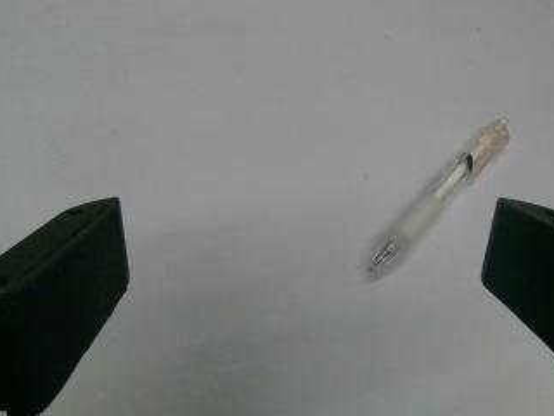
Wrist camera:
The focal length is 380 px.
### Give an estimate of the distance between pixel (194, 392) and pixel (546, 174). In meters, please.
Somewhere around 0.231m.

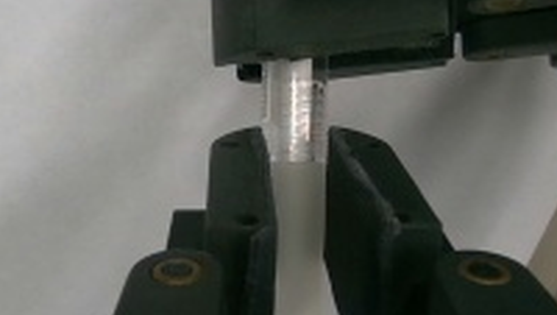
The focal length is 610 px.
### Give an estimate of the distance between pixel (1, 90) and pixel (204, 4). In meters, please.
Somewhere around 0.057m.

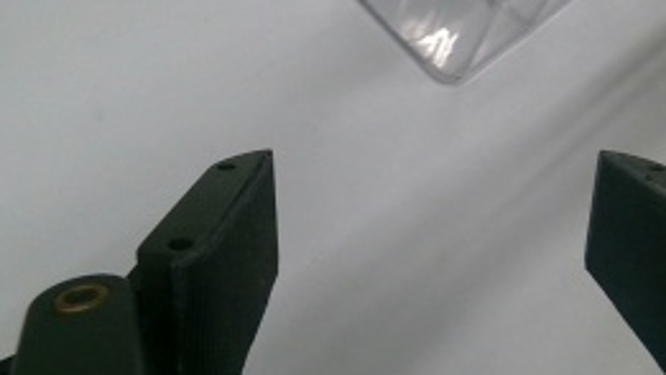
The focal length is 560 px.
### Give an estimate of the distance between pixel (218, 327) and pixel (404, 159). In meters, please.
Somewhere around 0.113m.

